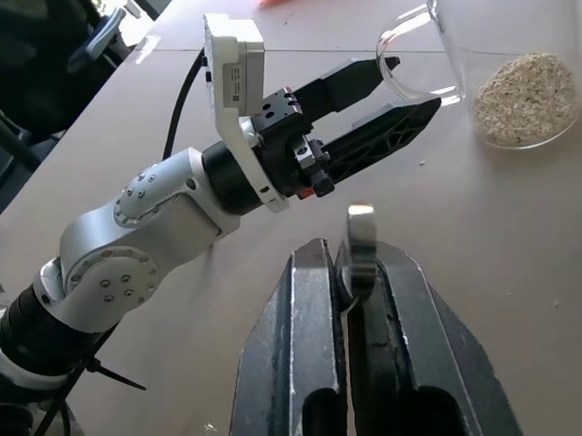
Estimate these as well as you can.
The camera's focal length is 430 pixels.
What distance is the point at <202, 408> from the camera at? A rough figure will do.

11 in

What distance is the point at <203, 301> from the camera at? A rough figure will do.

13 in

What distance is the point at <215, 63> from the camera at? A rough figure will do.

8 in

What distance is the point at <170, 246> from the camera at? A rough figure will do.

10 in

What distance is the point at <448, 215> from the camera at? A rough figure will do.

10 in

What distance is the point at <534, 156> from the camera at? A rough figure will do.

10 in

